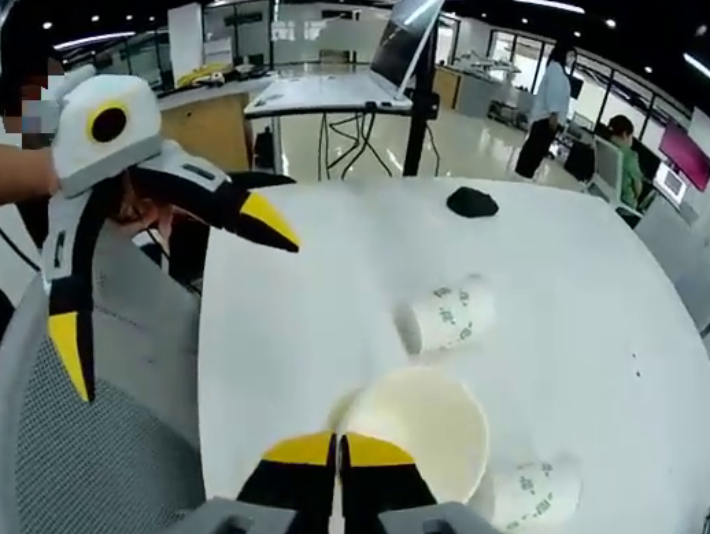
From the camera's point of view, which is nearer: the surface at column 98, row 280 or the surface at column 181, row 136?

The surface at column 98, row 280.

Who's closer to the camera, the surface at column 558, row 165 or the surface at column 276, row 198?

The surface at column 276, row 198.

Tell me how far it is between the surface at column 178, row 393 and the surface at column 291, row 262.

Approx. 20.6 cm.

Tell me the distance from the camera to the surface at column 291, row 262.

Approx. 35.8 cm.

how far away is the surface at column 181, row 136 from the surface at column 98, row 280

Approx. 176.4 cm.

